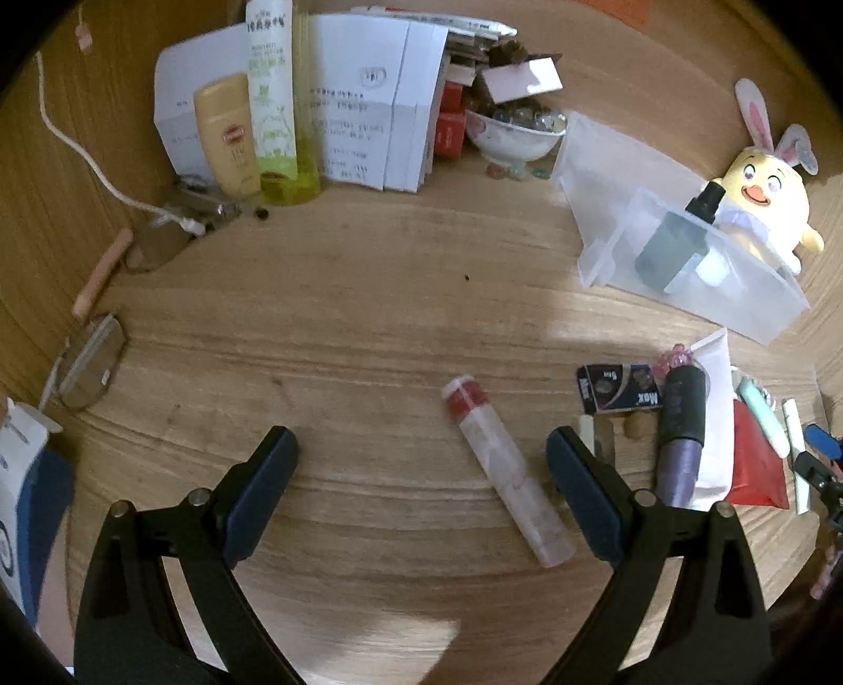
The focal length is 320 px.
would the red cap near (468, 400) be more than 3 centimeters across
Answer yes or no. No.
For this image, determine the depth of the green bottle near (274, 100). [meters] 0.144 meters.
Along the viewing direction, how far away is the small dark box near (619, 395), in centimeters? 13.4 centimeters.
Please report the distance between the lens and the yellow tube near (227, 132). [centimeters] 15.6 centimeters.
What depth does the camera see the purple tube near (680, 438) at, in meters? 0.108 meters.
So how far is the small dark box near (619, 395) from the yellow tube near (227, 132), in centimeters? 28.3 centimeters.
